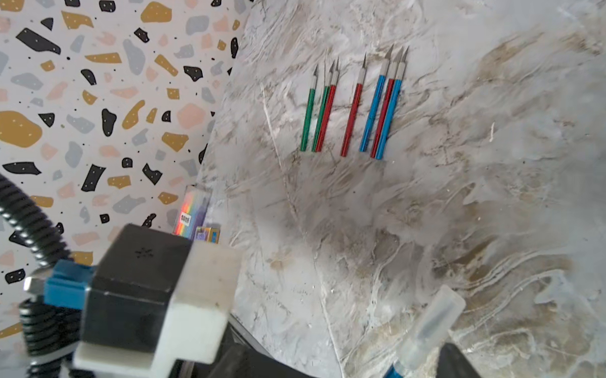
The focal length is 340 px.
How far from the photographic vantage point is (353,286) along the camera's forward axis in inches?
15.10

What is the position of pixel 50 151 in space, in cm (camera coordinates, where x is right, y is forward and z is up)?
(-46.2, 69.3, 6.7)

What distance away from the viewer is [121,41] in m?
0.72

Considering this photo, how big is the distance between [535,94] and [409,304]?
0.21 metres

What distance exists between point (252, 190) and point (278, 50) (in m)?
0.25

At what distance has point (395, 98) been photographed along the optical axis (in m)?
0.39

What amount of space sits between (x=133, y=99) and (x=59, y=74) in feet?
0.40

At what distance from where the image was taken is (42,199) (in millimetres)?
701

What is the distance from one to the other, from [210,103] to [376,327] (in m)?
0.65

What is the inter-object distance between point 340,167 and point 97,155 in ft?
1.79

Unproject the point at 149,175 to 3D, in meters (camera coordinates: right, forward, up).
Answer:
(-0.330, 0.794, 0.030)

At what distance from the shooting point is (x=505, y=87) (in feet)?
0.97

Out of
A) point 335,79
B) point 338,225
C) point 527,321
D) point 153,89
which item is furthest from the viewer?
point 153,89

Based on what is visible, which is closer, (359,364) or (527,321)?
(527,321)

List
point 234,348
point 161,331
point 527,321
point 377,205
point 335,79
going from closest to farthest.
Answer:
point 234,348
point 161,331
point 527,321
point 377,205
point 335,79

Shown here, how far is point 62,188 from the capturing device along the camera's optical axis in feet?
2.35

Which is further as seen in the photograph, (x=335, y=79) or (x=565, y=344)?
(x=335, y=79)

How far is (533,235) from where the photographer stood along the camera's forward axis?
0.25 meters

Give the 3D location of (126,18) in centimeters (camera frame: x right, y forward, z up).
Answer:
(-34.8, 71.3, 32.0)

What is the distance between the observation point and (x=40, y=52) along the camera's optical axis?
2.154 feet

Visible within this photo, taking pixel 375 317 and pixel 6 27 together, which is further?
pixel 6 27

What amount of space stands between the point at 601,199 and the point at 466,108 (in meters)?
0.14

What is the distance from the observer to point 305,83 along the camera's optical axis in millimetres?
547
